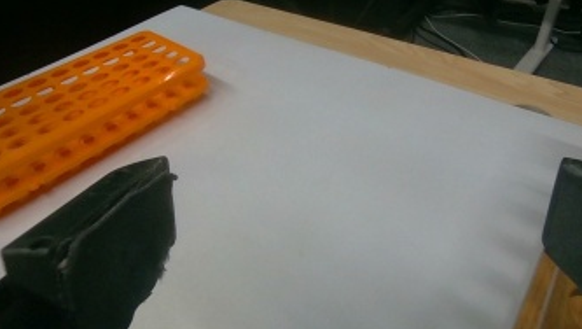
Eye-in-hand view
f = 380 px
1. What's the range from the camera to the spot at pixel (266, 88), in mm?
424 mm
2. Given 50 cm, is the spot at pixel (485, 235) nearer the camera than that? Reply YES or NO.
YES
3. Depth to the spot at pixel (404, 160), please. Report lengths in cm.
31.7 cm
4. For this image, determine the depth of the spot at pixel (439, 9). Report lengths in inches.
75.3 in
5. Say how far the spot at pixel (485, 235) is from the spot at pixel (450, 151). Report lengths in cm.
8.6 cm
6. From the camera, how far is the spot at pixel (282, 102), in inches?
15.8 in
